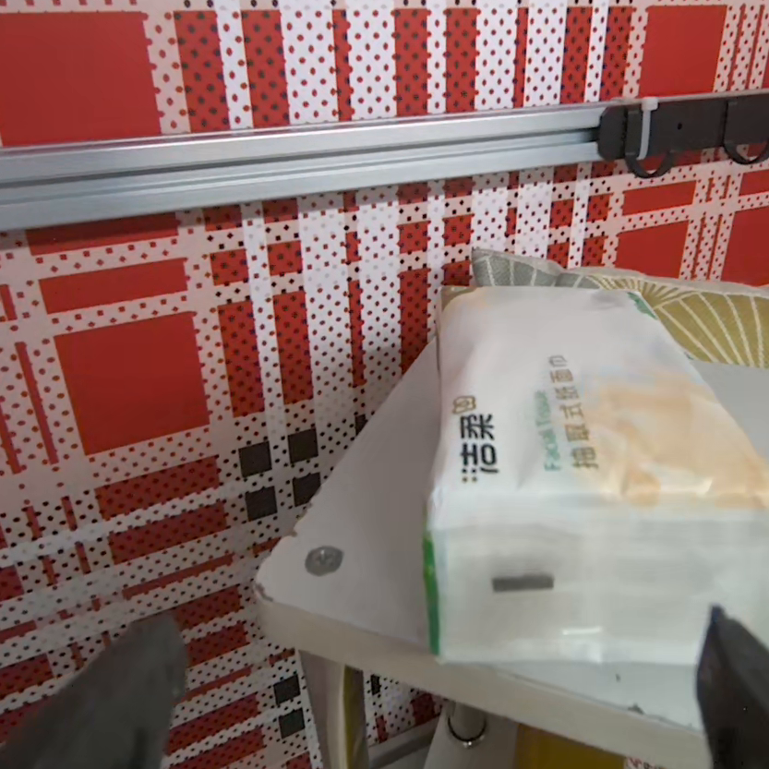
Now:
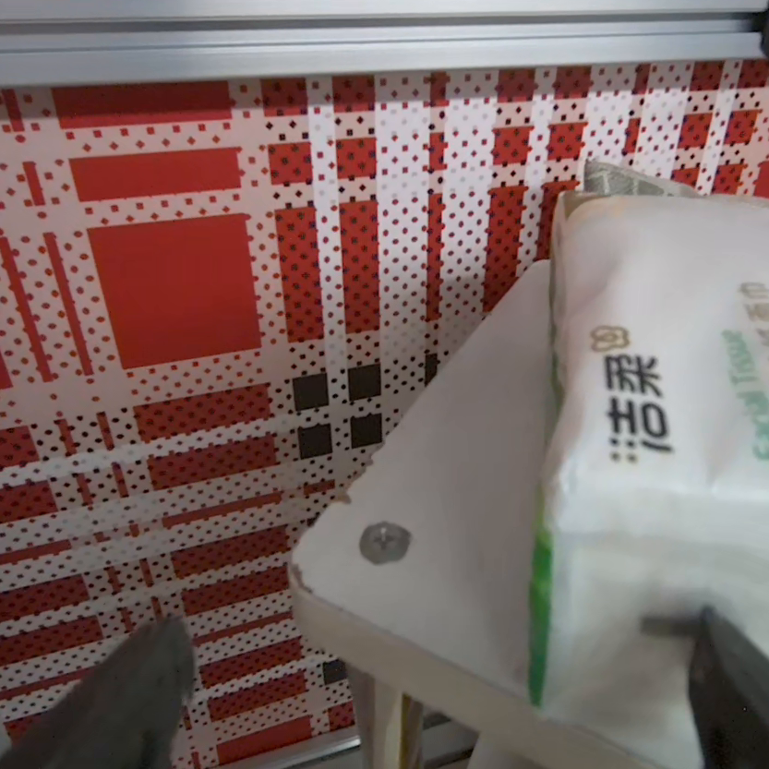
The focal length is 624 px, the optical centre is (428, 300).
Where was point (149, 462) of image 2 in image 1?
[109, 539]
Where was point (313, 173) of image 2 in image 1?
[249, 273]
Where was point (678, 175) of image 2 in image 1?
[552, 249]
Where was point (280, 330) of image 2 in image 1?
[225, 407]
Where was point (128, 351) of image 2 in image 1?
[90, 438]
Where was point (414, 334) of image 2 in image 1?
[343, 400]
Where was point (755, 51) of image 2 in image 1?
[595, 155]
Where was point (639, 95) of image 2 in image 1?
[513, 190]
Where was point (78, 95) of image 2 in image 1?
[46, 230]
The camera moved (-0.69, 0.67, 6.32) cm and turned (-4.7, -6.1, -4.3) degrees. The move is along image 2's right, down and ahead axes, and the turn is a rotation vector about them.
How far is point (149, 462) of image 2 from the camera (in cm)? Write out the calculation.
In image 1: (109, 539)
Lens distortion: small, but non-square pixels can throw off triangulation
Depth: about 33.6 cm
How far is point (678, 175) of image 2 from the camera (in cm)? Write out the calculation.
In image 1: (552, 249)
Lens distortion: small, but non-square pixels can throw off triangulation
Depth: about 35.5 cm
